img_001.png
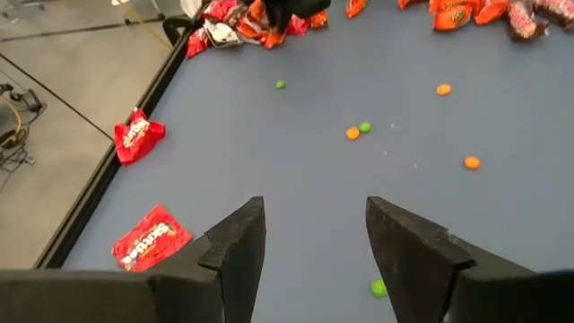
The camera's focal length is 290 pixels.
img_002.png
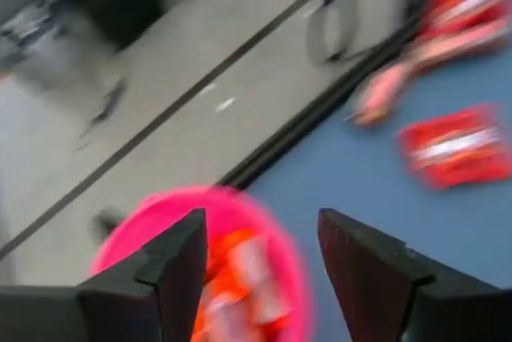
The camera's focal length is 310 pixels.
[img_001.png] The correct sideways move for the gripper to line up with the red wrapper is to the left.
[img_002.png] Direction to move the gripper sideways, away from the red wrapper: left.
